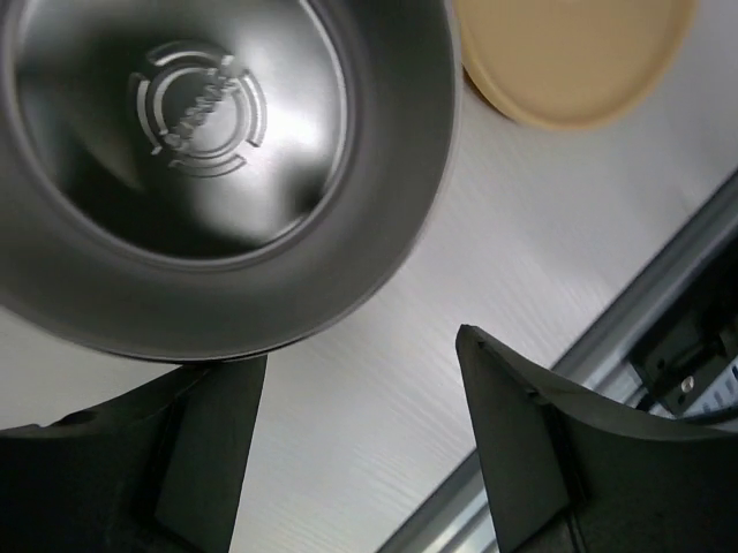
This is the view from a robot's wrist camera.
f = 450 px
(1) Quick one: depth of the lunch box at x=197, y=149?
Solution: Approx. 14.3 cm.
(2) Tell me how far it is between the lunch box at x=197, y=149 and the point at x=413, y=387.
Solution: Approx. 13.5 cm.
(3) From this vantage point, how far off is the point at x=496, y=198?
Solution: Approx. 19.2 cm.
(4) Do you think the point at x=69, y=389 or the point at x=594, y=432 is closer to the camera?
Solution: The point at x=594, y=432.
